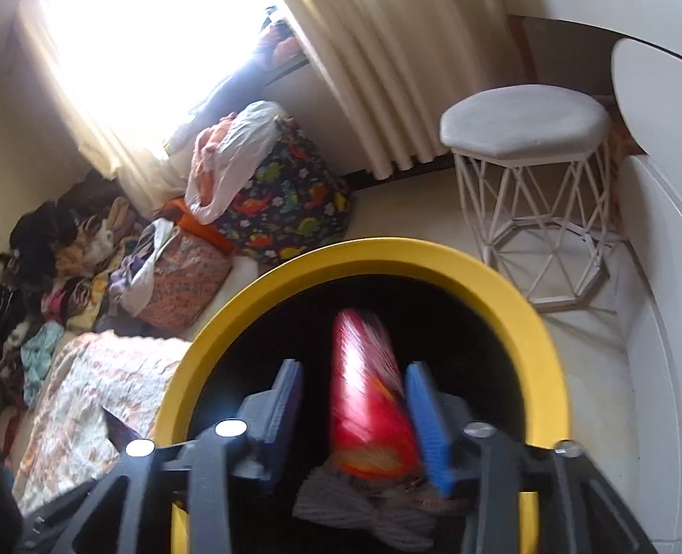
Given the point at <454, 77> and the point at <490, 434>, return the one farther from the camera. point at <454, 77>
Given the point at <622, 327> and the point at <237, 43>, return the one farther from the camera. point at <237, 43>
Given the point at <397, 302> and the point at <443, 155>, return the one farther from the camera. point at <443, 155>
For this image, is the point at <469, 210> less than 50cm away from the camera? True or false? false
